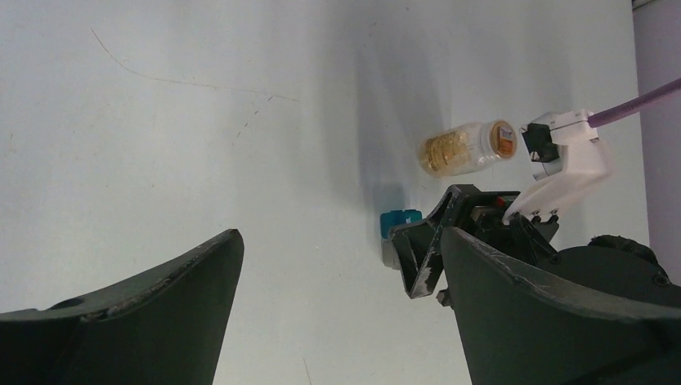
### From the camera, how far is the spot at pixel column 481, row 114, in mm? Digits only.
457

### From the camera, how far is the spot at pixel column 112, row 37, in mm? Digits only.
267

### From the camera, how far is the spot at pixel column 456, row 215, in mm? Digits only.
234

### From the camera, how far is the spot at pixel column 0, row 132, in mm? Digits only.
231

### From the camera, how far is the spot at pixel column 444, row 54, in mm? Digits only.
435

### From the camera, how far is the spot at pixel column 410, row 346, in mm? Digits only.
369

